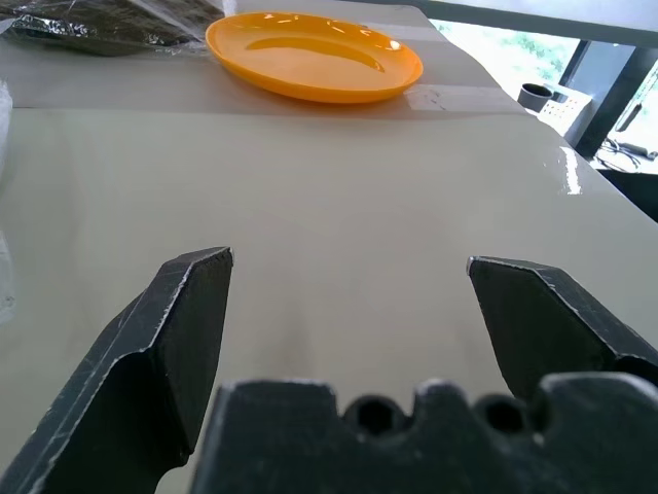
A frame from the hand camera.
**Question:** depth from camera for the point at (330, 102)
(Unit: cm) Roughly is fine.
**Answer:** 31 centimeters.

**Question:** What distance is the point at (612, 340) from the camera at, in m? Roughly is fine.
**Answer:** 0.06 meters.

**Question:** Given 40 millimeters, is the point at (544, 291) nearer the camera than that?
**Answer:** Nope.

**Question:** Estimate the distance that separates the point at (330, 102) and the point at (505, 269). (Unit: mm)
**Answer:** 258 millimeters.

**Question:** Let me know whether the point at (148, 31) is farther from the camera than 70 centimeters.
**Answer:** Nope.

